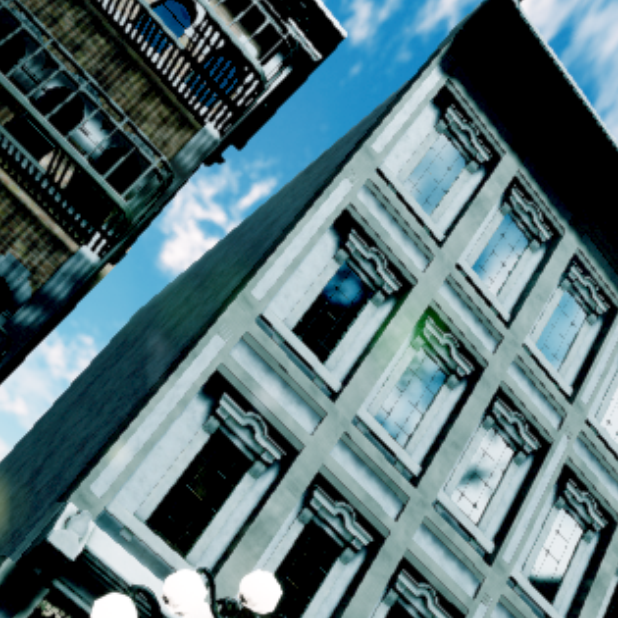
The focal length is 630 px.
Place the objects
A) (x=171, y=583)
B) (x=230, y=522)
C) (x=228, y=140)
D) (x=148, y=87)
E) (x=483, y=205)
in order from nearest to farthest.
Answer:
(x=171, y=583)
(x=230, y=522)
(x=148, y=87)
(x=483, y=205)
(x=228, y=140)

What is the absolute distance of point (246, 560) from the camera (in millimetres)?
6529

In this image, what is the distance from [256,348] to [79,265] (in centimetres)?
234

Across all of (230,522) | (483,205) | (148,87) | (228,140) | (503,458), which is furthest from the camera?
(228,140)

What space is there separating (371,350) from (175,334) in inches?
122

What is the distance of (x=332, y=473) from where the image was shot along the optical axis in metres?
7.51

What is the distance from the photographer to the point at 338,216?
8913mm

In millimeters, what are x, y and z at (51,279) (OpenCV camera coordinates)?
(-3017, -363, 7132)

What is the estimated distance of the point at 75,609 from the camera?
5.32m

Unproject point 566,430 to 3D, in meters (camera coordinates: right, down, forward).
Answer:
(3.73, 1.90, 10.14)

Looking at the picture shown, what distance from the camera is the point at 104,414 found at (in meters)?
8.72

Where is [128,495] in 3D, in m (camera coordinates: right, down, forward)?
(-1.88, 1.94, 6.17)

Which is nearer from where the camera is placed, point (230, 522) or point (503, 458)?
point (230, 522)

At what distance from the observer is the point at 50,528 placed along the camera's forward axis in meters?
5.20

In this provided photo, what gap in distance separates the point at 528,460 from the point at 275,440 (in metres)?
4.35

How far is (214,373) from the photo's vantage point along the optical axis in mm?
7136

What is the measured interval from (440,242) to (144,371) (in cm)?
463

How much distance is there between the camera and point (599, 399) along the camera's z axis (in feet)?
36.5

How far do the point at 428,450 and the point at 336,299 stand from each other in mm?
2391

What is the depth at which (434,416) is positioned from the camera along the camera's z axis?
893cm

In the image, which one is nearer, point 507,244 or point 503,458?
point 503,458

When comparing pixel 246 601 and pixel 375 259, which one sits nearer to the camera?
pixel 246 601

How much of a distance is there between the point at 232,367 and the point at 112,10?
197 inches
